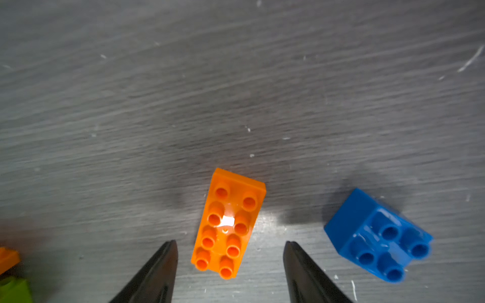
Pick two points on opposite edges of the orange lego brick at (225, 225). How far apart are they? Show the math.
True size ≈ 6.2 cm
Opposite edges: (211, 270), (242, 176)
Size in the image = √((242 - 211)² + (270 - 176)²) = 99 px
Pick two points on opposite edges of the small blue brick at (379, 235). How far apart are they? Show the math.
True size ≈ 3.0 cm
Opposite edges: (360, 266), (395, 212)
Size in the image = √((395 - 360)² + (266 - 212)²) = 64 px
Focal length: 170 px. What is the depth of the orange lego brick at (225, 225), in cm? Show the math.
Depth = focal length × true size / size in the image = 170 × 6.2 / 99 = 10.6 cm
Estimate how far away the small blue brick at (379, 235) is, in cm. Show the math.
Depth = focal length × true size / size in the image = 170 × 3.0 / 64 = 8.0 cm
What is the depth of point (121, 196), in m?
0.120
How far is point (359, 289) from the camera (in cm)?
11.2
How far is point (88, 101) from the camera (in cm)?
10.6
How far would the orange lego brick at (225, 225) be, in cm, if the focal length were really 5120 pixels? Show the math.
Depth = focal length × true size / size in the image = 5120 × 6.2 / 99 = 320.6 cm
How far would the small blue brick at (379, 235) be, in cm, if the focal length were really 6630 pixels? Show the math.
Depth = focal length × true size / size in the image = 6630 × 3.0 / 64 = 310.8 cm
